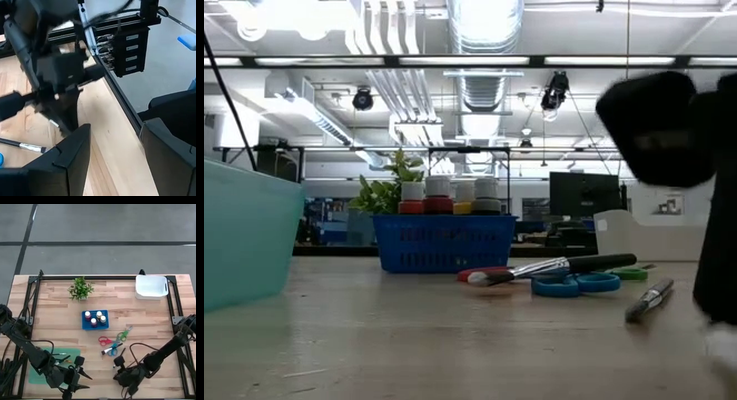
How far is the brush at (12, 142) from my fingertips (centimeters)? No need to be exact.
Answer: 26 cm
